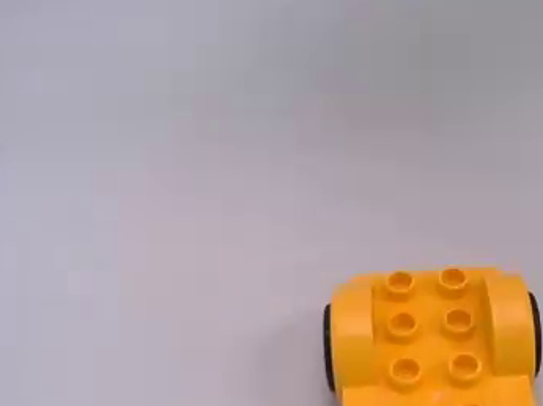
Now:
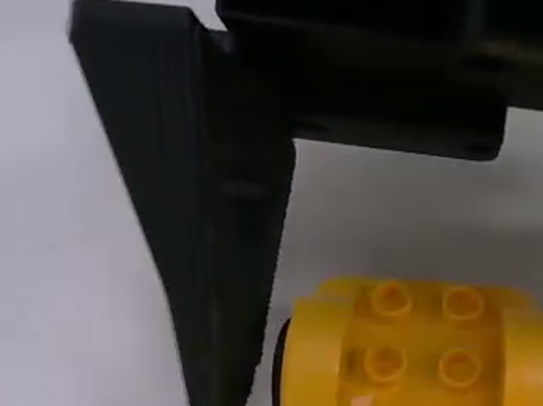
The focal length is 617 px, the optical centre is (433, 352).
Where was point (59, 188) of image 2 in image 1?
[114, 256]
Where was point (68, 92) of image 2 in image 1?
[105, 186]
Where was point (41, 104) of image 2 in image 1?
[85, 198]
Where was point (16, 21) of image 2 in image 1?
[51, 141]
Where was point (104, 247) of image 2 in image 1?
[161, 293]
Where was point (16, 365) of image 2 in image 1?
[110, 387]
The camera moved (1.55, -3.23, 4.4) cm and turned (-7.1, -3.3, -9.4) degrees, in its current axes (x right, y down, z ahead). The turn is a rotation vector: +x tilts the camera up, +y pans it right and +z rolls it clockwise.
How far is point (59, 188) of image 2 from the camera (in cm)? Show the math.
Same point in image 1: (114, 256)
Lens distortion: too large to triangulate
Depth by eye ≈ 17.9 cm
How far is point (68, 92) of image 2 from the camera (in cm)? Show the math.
Same point in image 1: (105, 186)
Lens distortion: too large to triangulate
Depth by eye ≈ 19.8 cm
